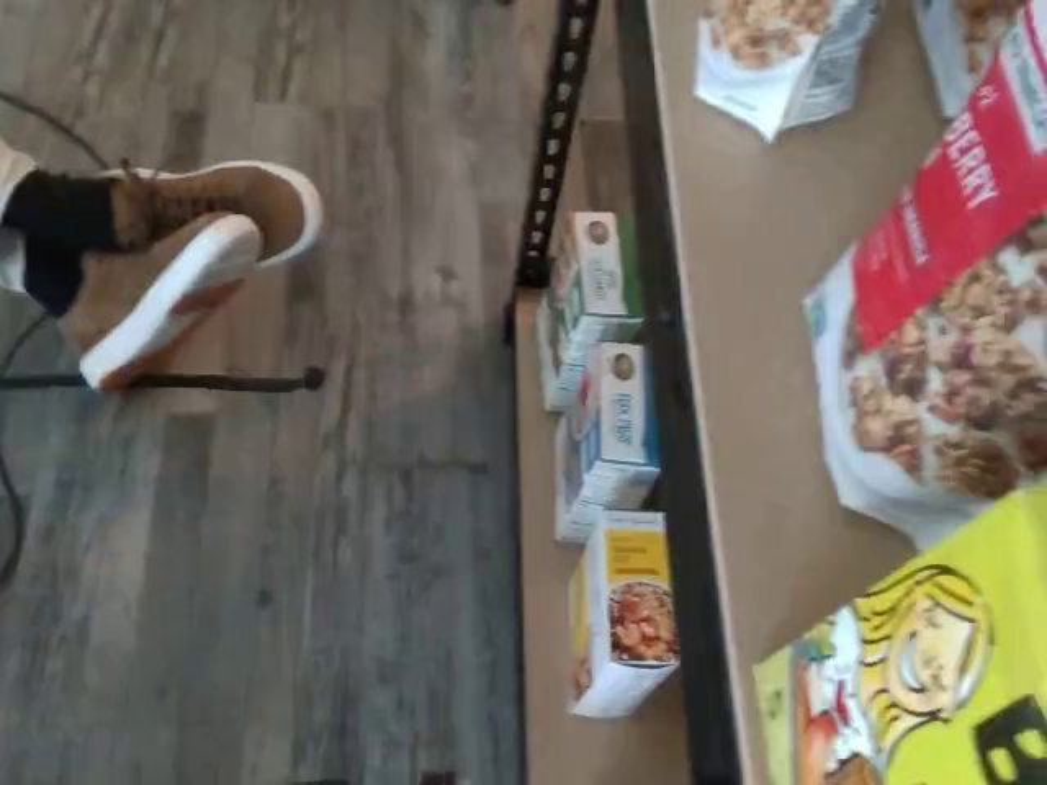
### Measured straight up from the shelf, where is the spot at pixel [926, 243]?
8 centimeters

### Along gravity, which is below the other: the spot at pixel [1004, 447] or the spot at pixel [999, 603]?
The spot at pixel [1004, 447]

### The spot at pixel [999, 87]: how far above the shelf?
12 centimeters

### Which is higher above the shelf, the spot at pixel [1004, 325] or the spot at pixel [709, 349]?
The spot at pixel [1004, 325]

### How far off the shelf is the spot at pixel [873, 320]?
5 centimeters

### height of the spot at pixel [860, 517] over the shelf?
0 centimeters

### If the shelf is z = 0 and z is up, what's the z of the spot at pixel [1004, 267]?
11 centimeters

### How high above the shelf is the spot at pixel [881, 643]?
9 centimeters

